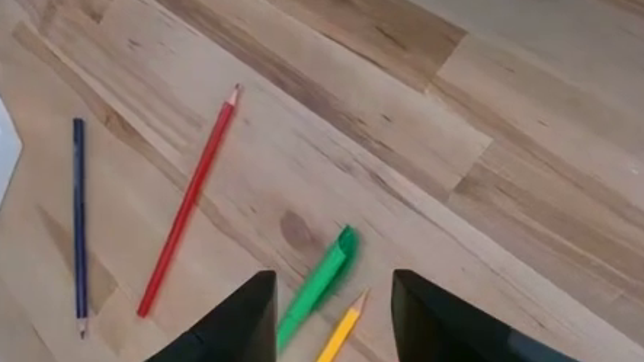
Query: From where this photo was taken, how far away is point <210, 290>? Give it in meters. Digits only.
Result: 0.303
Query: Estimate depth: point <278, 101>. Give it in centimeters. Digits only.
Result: 31.3
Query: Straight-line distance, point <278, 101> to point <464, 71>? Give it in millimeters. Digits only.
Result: 116
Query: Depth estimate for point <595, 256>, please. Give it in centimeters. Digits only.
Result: 23.4
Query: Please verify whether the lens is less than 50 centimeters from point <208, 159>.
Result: yes
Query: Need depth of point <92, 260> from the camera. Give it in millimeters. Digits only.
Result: 342
